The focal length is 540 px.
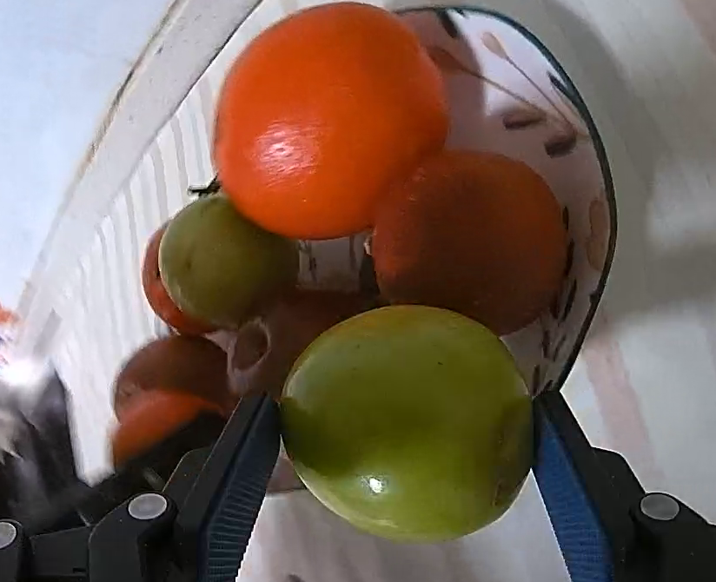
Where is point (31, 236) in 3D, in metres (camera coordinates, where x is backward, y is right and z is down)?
(-0.482, -0.340, -0.051)

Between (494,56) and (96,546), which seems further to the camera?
(494,56)

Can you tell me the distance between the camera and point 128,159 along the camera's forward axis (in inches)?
16.27

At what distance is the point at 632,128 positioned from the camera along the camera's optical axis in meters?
0.16

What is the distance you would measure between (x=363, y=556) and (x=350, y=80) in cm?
22.2

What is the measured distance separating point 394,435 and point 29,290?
0.65m

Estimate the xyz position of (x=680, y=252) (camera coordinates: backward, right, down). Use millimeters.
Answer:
(-151, 104, -12)

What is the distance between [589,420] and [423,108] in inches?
4.73

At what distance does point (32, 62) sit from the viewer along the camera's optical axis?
0.29 meters

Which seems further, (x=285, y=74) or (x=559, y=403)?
(x=285, y=74)

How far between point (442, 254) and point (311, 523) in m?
0.20

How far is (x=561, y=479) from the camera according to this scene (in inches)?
3.51

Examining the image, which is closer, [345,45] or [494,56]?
[345,45]

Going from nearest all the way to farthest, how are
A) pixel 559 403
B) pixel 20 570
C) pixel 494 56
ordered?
pixel 20 570, pixel 559 403, pixel 494 56

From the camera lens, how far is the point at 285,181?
0.16 m

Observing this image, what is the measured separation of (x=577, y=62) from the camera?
0.576ft

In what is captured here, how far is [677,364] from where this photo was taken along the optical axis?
152 mm

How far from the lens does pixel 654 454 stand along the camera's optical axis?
0.16 m

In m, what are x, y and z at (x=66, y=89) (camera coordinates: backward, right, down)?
(-0.324, -0.211, -0.139)

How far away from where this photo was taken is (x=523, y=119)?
0.562ft

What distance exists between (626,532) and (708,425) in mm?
104

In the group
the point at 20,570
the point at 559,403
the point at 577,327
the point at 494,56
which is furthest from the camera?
the point at 494,56

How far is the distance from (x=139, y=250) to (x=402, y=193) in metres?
0.35
